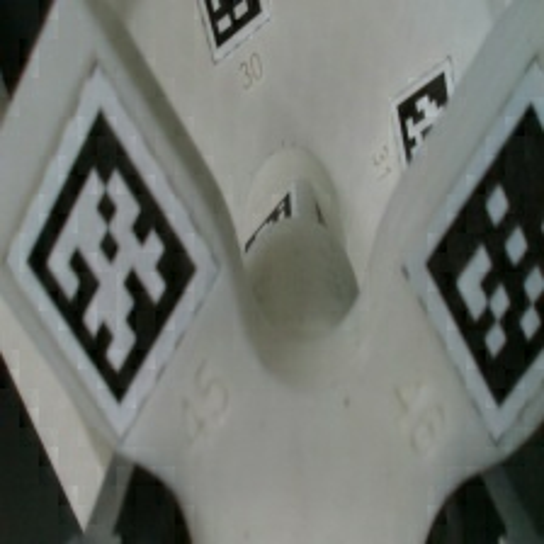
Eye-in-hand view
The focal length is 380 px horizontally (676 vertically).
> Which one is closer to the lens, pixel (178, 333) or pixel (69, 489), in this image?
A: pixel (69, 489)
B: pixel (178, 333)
B
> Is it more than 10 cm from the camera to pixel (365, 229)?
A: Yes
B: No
A
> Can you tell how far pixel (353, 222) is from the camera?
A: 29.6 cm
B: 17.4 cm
B
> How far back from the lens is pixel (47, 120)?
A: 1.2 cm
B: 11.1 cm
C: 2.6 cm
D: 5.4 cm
D
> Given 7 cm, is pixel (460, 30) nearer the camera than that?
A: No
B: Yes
A
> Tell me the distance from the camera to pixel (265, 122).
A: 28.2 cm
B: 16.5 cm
B
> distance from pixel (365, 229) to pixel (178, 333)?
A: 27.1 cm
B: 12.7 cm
B
